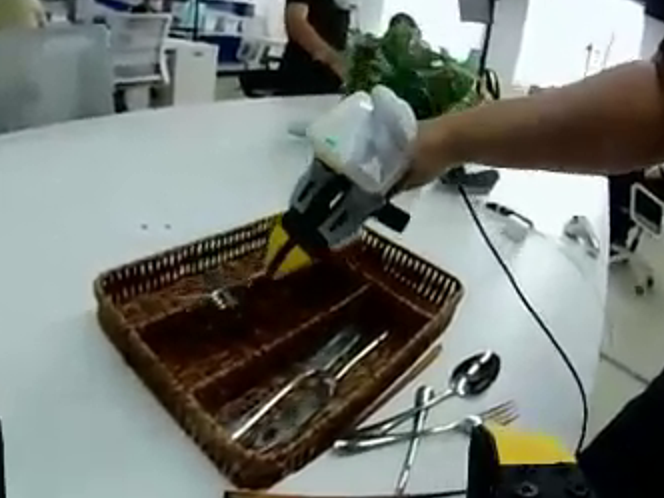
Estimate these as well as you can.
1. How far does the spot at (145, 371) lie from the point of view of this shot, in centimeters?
Somewhere near 32.3 cm.
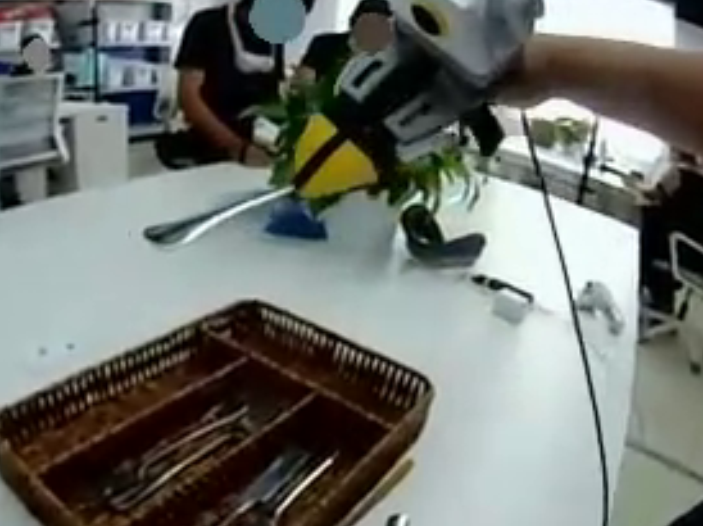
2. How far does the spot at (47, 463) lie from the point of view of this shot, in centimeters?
Somewhere near 34.1 cm.
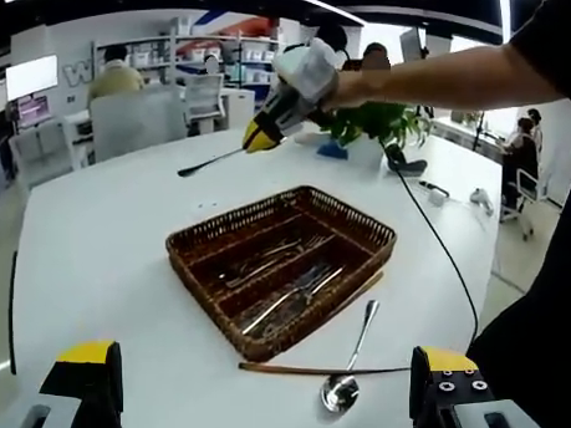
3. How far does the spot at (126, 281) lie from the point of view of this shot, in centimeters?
Somewhere near 37.3 cm.
